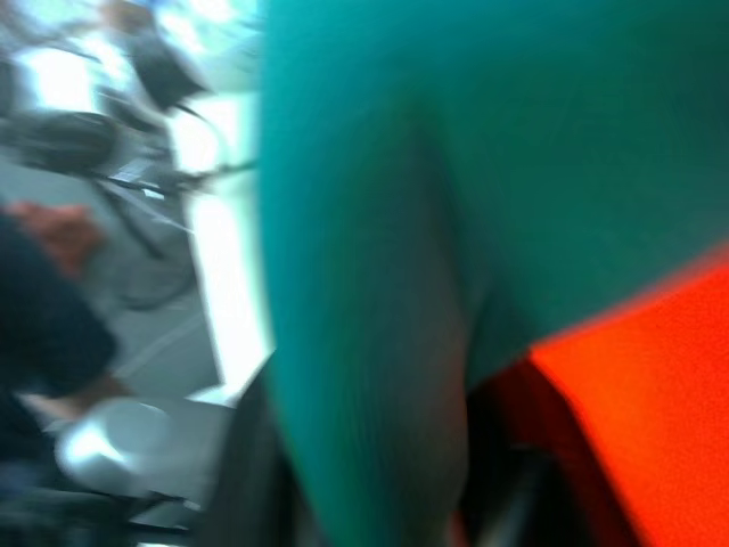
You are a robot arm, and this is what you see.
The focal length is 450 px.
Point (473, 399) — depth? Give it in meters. 0.064 m
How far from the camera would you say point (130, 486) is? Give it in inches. 14.0 in
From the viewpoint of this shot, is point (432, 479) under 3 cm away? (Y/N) N
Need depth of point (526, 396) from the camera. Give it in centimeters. 6.3 cm
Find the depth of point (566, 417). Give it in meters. 0.062 m
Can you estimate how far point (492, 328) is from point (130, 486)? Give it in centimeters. 39.2 cm
